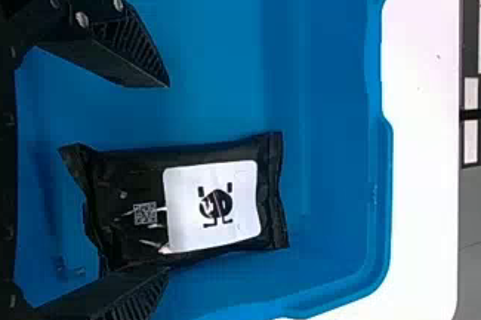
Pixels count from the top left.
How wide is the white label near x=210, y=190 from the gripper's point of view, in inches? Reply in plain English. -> In reality, the white label near x=210, y=190 is 2.4 inches wide.
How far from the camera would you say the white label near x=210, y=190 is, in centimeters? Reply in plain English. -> The estimated depth of the white label near x=210, y=190 from the camera is 22.1 centimeters.
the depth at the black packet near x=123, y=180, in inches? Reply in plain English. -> In camera coordinates, the black packet near x=123, y=180 has a depth of 7.6 inches.
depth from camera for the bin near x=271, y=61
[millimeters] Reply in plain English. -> From the viewpoint of this photo, the bin near x=271, y=61 is 250 millimeters away.
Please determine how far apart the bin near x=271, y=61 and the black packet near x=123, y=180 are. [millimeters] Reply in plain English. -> The real-world distance between the bin near x=271, y=61 and the black packet near x=123, y=180 is approximately 138 millimeters.
